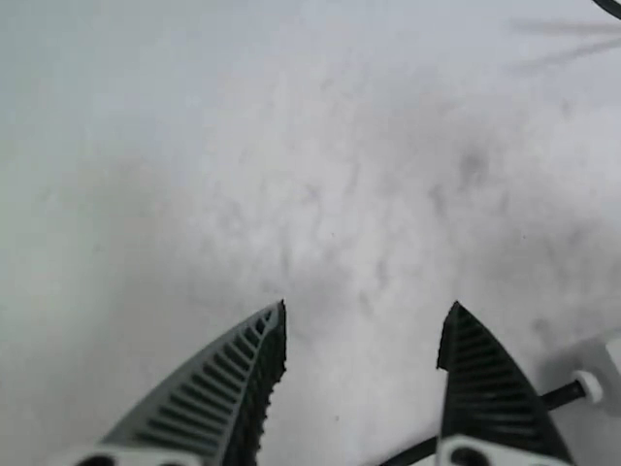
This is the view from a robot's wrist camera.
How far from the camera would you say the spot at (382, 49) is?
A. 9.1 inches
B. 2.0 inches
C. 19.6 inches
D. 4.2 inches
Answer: A. 9.1 inches
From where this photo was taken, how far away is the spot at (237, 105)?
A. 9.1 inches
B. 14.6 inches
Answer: A. 9.1 inches
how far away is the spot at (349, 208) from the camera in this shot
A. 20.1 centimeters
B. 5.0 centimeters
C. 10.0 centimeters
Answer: A. 20.1 centimeters
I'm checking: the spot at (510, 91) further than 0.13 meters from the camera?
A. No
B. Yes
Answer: B. Yes
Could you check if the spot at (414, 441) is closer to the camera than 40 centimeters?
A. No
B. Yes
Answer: B. Yes
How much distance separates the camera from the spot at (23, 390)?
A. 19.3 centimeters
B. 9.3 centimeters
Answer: A. 19.3 centimeters
